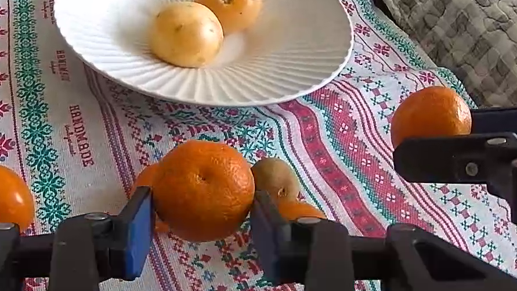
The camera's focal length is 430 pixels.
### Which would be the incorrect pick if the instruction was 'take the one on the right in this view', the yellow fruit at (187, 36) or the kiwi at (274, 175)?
the yellow fruit

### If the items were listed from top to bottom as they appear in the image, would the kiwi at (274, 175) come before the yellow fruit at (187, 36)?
no

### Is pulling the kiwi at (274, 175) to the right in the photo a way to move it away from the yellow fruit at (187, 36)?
yes

